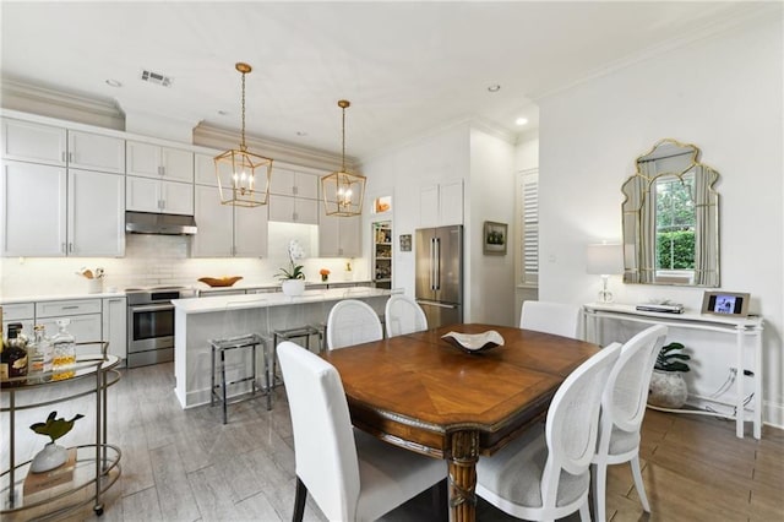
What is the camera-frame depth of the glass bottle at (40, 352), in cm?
164.2
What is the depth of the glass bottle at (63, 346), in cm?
168.8
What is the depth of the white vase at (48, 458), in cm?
189.1
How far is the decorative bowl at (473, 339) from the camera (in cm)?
201.0
